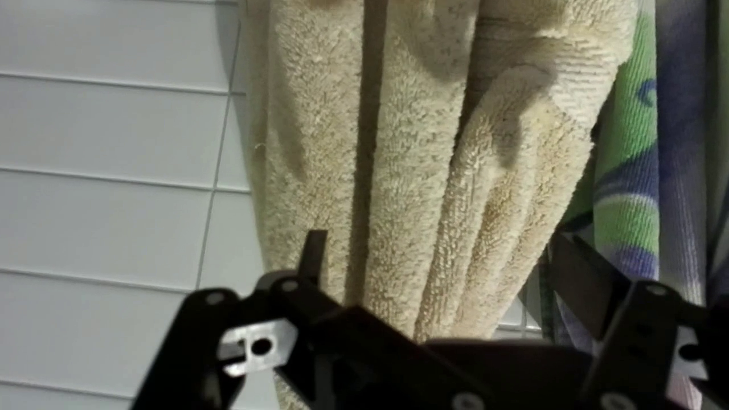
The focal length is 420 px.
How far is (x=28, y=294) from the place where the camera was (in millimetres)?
288

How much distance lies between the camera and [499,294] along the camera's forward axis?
0.211 meters

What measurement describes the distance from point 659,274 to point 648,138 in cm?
6.1

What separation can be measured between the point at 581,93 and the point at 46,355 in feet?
1.176

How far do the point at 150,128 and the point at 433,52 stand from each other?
0.226 m

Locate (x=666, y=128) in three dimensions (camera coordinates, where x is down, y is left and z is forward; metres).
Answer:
(-0.035, -0.138, 0.191)

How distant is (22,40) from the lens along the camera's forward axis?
312 millimetres

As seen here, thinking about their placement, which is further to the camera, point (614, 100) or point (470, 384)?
point (614, 100)

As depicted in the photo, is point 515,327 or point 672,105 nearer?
point 672,105

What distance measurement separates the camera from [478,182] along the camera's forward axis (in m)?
0.182

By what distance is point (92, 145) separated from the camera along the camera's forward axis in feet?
0.986

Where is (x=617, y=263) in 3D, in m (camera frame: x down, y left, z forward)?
(0.027, -0.115, 0.190)

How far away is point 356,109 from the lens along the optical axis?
180mm

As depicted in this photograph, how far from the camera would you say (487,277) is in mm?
202

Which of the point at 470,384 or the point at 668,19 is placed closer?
the point at 470,384

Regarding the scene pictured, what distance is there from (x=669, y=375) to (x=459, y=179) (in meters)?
0.114

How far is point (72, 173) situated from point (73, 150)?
0.017m

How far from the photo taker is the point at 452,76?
0.559 ft

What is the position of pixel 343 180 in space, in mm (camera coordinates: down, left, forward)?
(-11, 9, 181)

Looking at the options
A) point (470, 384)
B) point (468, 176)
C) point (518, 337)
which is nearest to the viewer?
point (470, 384)

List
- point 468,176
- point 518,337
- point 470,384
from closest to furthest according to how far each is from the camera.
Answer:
point 470,384 → point 468,176 → point 518,337

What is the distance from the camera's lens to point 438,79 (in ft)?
0.555

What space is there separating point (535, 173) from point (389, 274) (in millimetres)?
85
